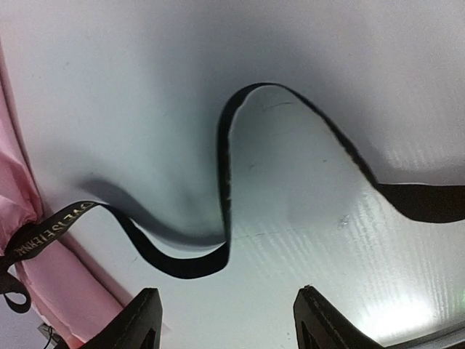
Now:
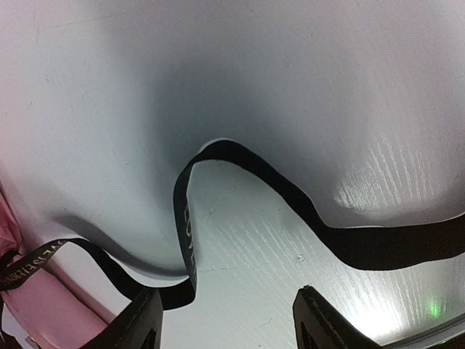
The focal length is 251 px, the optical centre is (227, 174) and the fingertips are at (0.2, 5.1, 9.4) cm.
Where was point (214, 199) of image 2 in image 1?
[257, 149]
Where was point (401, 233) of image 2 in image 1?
[446, 193]
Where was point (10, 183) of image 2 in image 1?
[35, 150]
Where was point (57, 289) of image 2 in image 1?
[74, 264]
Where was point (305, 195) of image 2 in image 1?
[353, 144]
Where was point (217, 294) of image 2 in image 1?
[250, 268]
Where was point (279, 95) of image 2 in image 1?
[322, 38]
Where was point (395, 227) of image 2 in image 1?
[439, 186]
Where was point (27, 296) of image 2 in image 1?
[42, 270]
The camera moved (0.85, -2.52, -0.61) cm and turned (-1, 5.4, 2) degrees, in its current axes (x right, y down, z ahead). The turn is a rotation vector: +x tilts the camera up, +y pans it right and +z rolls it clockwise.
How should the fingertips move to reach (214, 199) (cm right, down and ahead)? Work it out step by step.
In image 1: (257, 149)
Lens distortion: small
With the camera's turn undone = (257, 149) rotated by (1, -5.4, -2) degrees = (232, 144)
Parallax in y = 144 - 199 = -55 px
Pixels from centre = 144 - 174 = -30 px
Depth = (focal length * move down - pixels from centre * move ahead) / parallax = (251 * (-2.52) - (-30) * (-0.61)) / (-55) = (-632.52 - 18.3) / (-55) = -650.82 / (-55) = 11.8 cm
Right of the camera = (x - centre x) * depth / focal length = (214 - 227) * 11.8 / 251 = -0.6 cm
Down from the camera = (y - centre y) * depth / focal length = (199 - 174) * 11.8 / 251 = 1.2 cm
From the fingertips = (right, down, depth) - fingertips = (-0.6, 1.2, 11.8) - (0.2, 5.1, 9.4) = (-0.8, -3.9, 2.4) cm
Between the fingers? no
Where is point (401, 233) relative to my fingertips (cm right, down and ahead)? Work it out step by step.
In image 1: (446, 193)
Lens distortion: too large to triangulate
Estimated depth: about 10.1 cm
Right of the camera: about 8.6 cm
Down from the camera: about 2.9 cm
From the fingertips = (right, down, depth) - fingertips = (8.6, 2.9, 10.1) - (0.2, 5.1, 9.4) = (8.4, -2.2, 0.7) cm
Between the fingers? no
